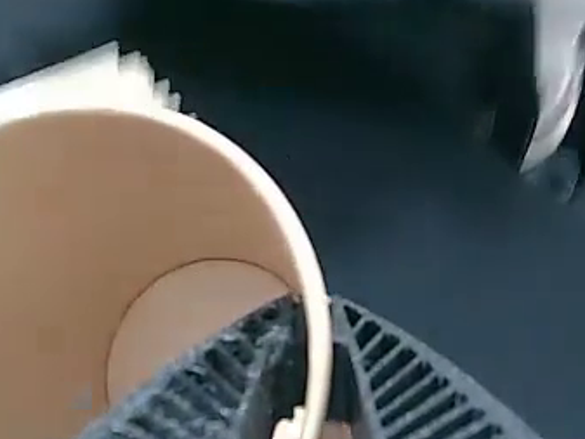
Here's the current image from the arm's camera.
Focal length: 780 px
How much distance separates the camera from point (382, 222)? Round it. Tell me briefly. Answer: Maybe 45cm.
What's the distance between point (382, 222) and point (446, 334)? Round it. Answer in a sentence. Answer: It comes to 8cm.
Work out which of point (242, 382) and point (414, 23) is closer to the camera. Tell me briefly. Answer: Should be point (242, 382).
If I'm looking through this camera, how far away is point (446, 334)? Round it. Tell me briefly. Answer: Maybe 41cm.
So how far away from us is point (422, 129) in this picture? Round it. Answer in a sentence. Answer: I'd estimate 50cm.
